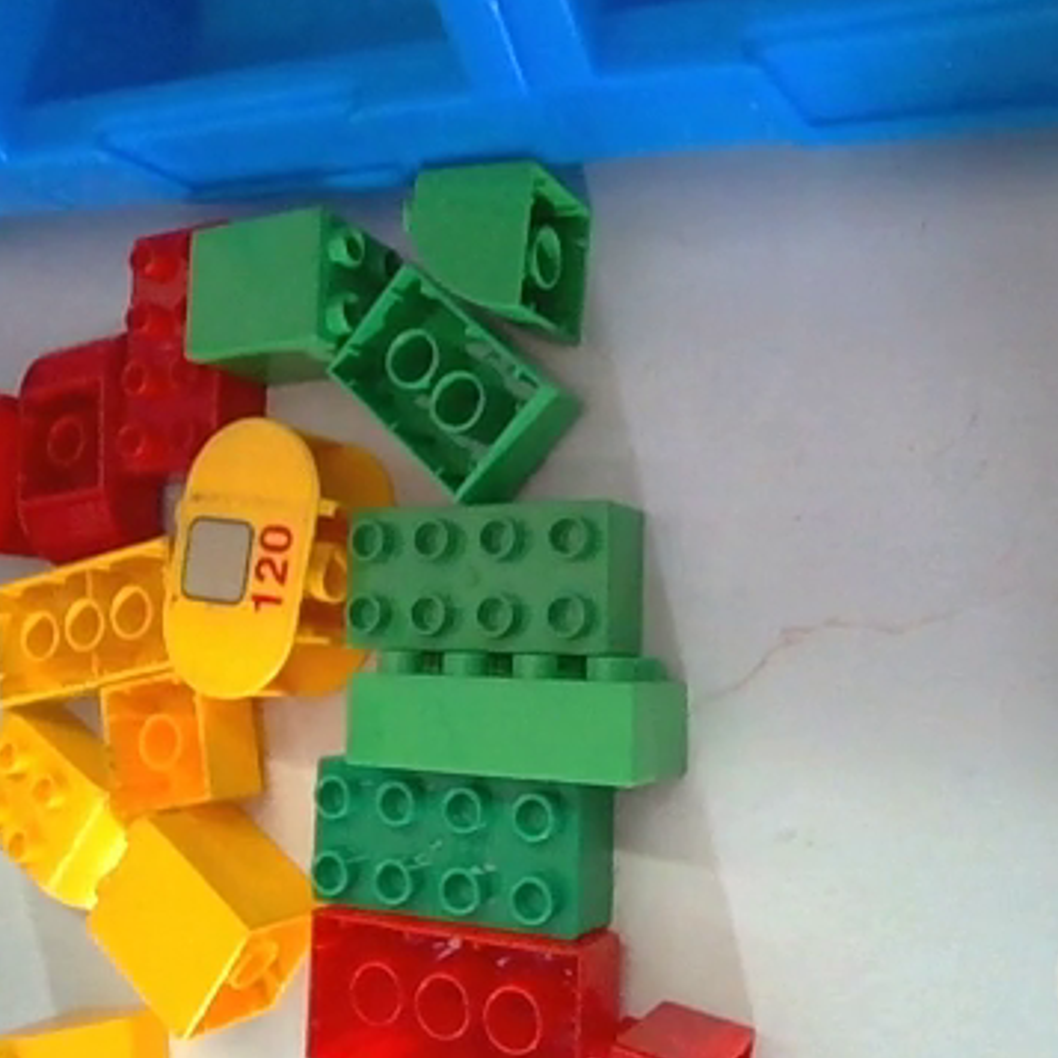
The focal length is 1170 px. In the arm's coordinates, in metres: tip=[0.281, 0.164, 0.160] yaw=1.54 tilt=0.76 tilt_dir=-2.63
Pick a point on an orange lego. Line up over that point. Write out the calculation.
Orange lego: at (200, 914)
Going straight down, the gripper lands at: (859, 795)
Gap right in the picture ≈ -0.135 m
Gap up in the picture ≈ -0.029 m
Picture right, in the arm's axes = (cos(yaw), sin(yaw)) = (cos(1.54), sin(1.54)) = (0.031, 1.000)
Picture up, in the arm's axes = (-sin(yaw), cos(yaw)) = (-1.000, 0.031)
Move = gap right * picture right + gap up * picture up = -0.135 * (0.031, 1.000) + (-0.029) * (-1.000, 0.031) = (0.025, -0.136) m
Goal = tip + move = (0.281, 0.164) + (0.025, -0.136) = (0.306, 0.028) m
Distance to move = sqrt(0.025^2 + (-0.136)^2) = 0.138 m
Lined up already (within 0.02 m)? 0.138 >= 0.02, so no
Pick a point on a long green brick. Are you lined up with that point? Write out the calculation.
Long green brick: at (603, 721)
Going straight down, the gripper lands at: (859, 795)
Gap right in the picture ≈ -0.040 m
Gap up in the picture ≈ 0.014 m
Picture right, in the arm's axes = (cos(yaw), sin(yaw)) = (cos(1.54), sin(1.54)) = (0.031, 1.000)
Picture up, in the arm's axes = (-sin(yaw), cos(yaw)) = (-1.000, 0.031)
Move = gap right * picture right + gap up * picture up = -0.040 * (0.031, 1.000) + 0.014 * (-1.000, 0.031) = (-0.015, -0.040) m
Goal = tip + move = (0.281, 0.164) + (-0.015, -0.040) = (0.266, 0.124) m
Distance to move = sqrt((-0.015)^2 + (-0.040)^2) = 0.043 m
Lined up (within 0.02 m)? 0.043 >= 0.02, so no
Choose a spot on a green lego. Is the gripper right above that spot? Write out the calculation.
Green lego: at (502, 854)
Going straight down, the gripper lands at: (859, 795)
Gap right in the picture ≈ -0.068 m
Gap up in the picture ≈ -0.013 m
Picture right, in the arm's axes = (cos(yaw), sin(yaw)) = (cos(1.54), sin(1.54)) = (0.031, 1.000)
Picture up, in the arm's axes = (-sin(yaw), cos(yaw)) = (-1.000, 0.031)
Move = gap right * picture right + gap up * picture up = -0.068 * (0.031, 1.000) + (-0.013) * (-1.000, 0.031) = (0.011, -0.068) m
Goal = tip + move = (0.281, 0.164) + (0.011, -0.068) = (0.292, 0.096) m
Distance to move = sqrt(0.011^2 + (-0.068)^2) = 0.069 m
Lined up (within 0.02 m)? 0.069 >= 0.02, so no
